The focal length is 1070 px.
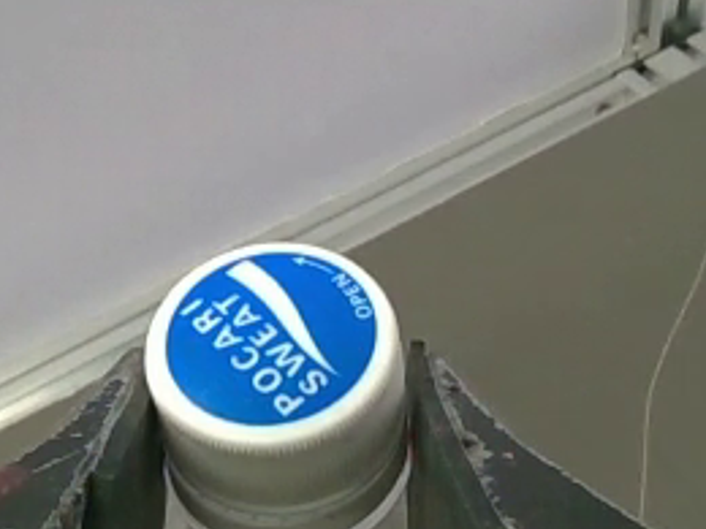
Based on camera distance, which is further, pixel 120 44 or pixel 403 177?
pixel 403 177

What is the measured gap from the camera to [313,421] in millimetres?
112

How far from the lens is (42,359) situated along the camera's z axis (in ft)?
1.620

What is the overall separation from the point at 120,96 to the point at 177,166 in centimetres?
5.3

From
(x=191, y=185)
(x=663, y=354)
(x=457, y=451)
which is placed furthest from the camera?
(x=191, y=185)

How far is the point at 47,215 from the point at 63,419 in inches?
3.80

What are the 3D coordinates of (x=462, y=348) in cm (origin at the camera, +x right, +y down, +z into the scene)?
(4.5, 3.4, 44.2)

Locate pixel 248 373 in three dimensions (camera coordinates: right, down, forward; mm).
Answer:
(-11, 12, 116)

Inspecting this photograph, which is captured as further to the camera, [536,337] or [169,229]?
[169,229]

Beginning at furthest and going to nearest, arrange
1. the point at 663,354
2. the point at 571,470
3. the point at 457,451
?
the point at 663,354
the point at 571,470
the point at 457,451

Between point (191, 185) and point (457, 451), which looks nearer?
point (457, 451)

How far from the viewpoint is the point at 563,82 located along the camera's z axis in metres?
0.582

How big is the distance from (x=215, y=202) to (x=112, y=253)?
2.23 inches

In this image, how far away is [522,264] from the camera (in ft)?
1.539

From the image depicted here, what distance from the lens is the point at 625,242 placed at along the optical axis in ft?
1.547

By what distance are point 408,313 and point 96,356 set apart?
0.463ft

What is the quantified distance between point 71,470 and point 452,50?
476mm

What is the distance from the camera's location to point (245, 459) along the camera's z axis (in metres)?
0.113

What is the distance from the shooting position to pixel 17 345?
0.517 meters

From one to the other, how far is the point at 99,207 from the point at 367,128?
0.479 feet

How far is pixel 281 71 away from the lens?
0.501 m

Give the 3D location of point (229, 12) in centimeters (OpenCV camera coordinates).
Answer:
(-5.5, -11.2, 46.6)

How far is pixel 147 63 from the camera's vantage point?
0.460 meters
